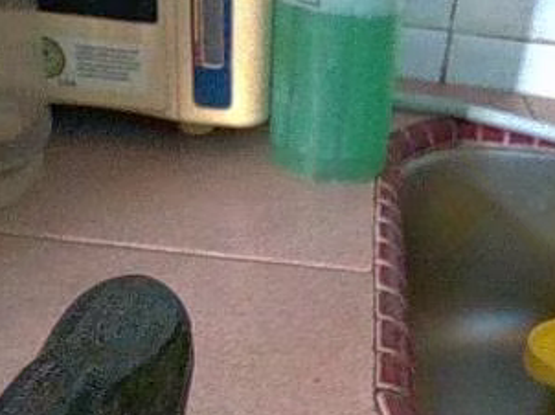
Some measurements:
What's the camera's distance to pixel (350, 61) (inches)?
13.3
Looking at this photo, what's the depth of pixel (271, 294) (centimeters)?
27.5
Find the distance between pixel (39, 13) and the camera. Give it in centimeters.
34.9
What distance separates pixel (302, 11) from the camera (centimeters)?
33.3
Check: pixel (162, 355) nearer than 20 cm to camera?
yes
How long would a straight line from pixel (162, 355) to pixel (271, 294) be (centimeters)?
18.9
